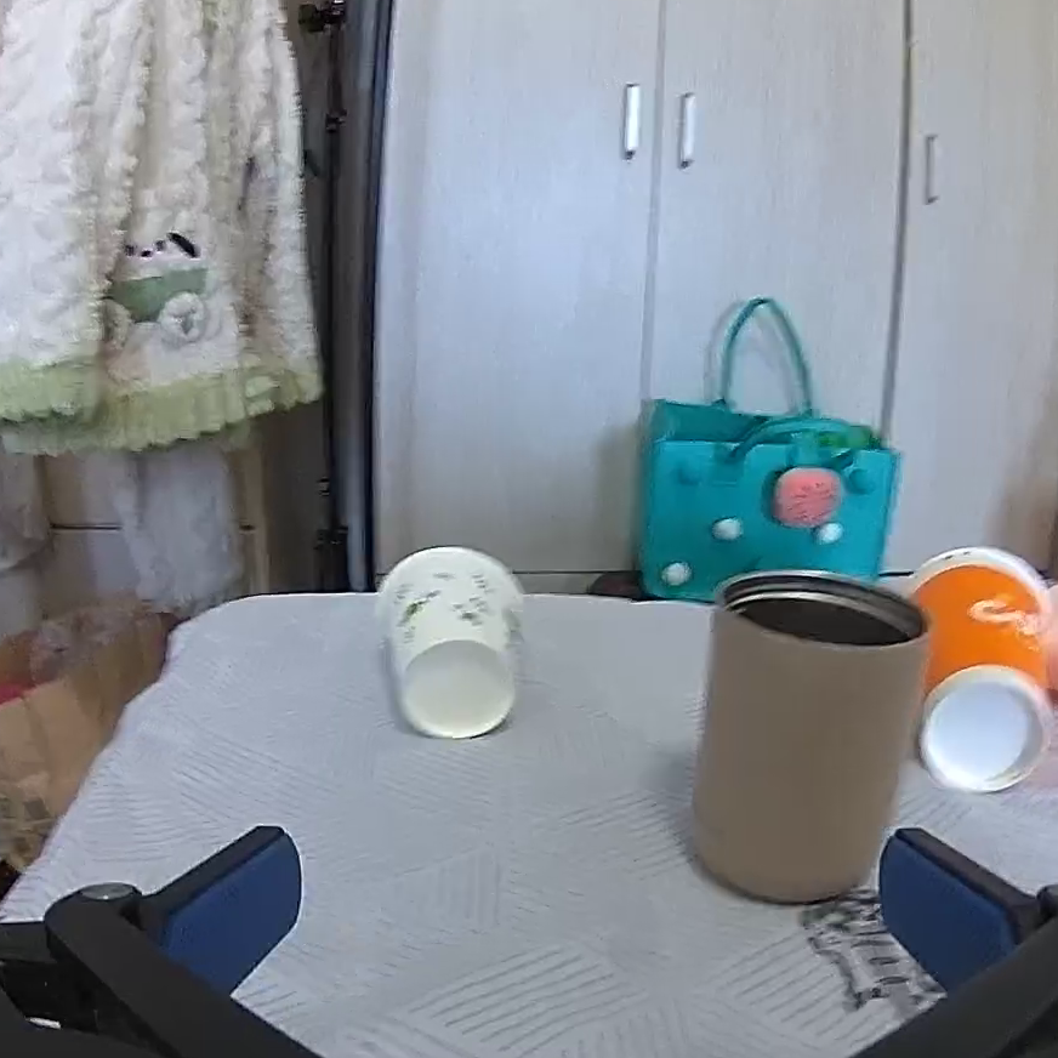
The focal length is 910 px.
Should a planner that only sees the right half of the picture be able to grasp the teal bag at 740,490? Yes
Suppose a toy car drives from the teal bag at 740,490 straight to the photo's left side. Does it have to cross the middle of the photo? Yes
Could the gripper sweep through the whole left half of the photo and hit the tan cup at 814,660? No
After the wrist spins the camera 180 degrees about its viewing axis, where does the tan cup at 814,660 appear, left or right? Left
